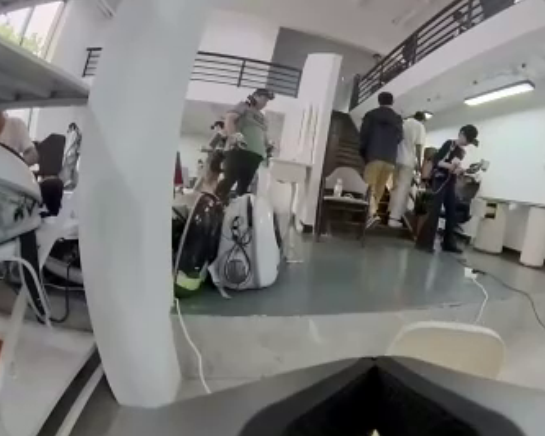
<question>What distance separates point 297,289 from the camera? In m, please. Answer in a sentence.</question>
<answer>Point 297,289 appears at a camera distance of 1.09 m.</answer>
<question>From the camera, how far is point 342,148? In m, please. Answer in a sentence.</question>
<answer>The z-distance from the camera to point 342,148 is 4.04 m.</answer>
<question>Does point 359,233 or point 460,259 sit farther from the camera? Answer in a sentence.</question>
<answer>Comparing point 460,259 and point 359,233, the more distant object is point 359,233.</answer>
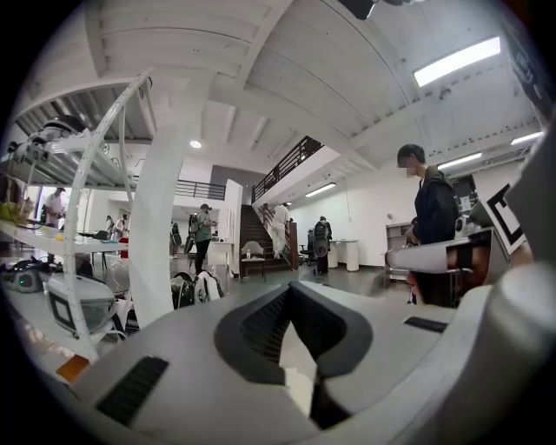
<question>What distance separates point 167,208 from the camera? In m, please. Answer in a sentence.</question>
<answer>Point 167,208 appears at a camera distance of 0.68 m.</answer>
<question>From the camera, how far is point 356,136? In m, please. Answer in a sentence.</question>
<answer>The z-distance from the camera to point 356,136 is 1.76 m.</answer>
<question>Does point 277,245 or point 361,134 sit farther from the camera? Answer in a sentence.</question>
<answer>Comparing point 361,134 and point 277,245, the more distant object is point 277,245.</answer>
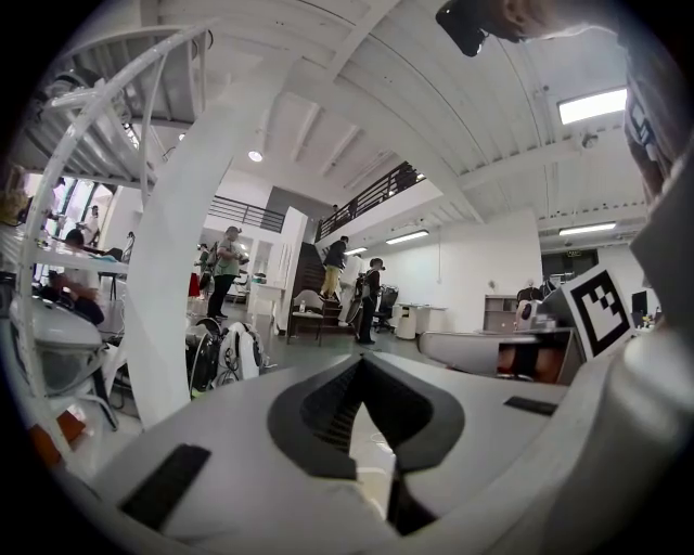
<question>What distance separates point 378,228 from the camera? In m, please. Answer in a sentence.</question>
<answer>Point 378,228 appears at a camera distance of 3.38 m.</answer>
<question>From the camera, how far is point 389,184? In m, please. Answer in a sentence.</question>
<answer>The z-distance from the camera to point 389,184 is 3.15 m.</answer>
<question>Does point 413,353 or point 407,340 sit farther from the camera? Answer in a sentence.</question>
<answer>Comparing point 407,340 and point 413,353, the more distant object is point 407,340.</answer>
